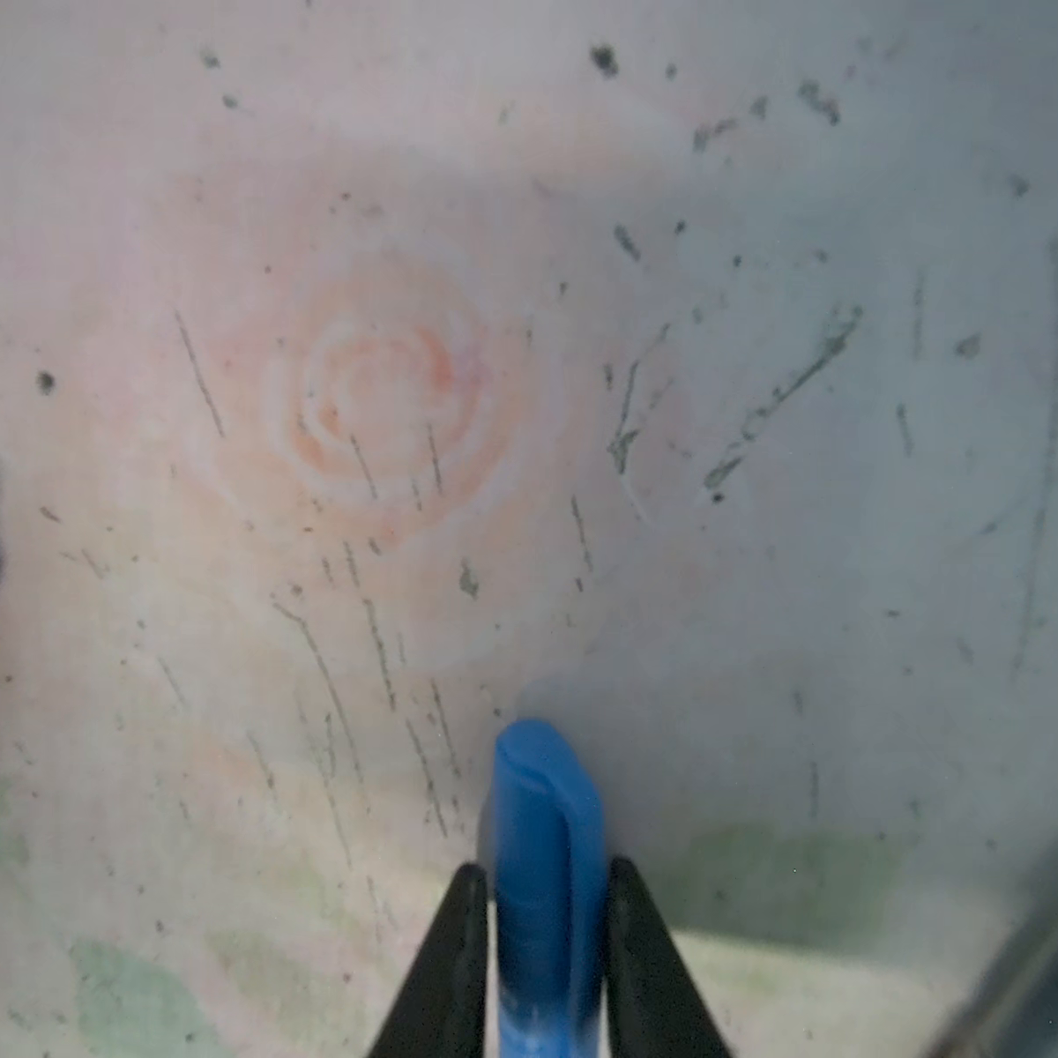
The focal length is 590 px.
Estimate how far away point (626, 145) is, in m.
0.077
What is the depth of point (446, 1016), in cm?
6.6
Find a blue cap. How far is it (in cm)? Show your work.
Location: (547, 806)
Opposite edges: (494, 891), (606, 887)
Apparent span = sqrt((606 - 494)^2 + (891 - 887)^2) = 112 px
Real span: about 1.7 cm
Depth = focal length * real span / apparent span = 590 * 1.7 / 112 = 9.0 cm
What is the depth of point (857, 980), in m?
0.092
